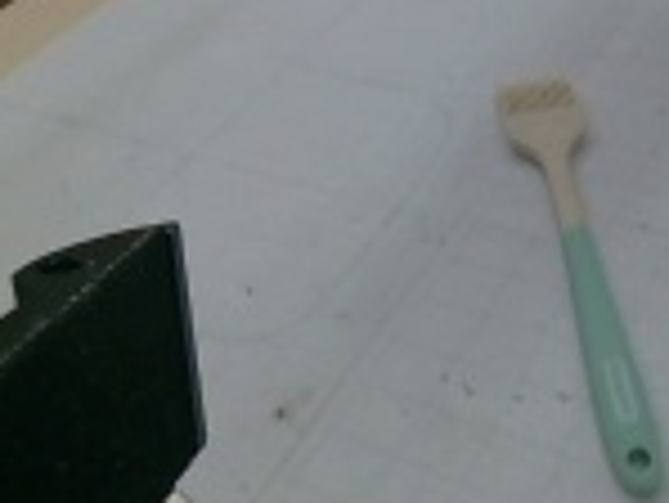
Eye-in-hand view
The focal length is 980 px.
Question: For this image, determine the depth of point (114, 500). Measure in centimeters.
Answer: Point (114, 500) sits about 8.8 cm away.

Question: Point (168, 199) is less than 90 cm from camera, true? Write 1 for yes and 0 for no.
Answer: 1

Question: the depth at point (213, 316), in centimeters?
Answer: It's roughly 35.9 cm from the lens.

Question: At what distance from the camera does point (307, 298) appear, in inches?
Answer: Close to 14.0 in.

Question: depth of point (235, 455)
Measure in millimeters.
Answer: Around 315 mm.

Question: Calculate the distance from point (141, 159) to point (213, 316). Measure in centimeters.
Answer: Roughly 10.5 cm in a straight line.

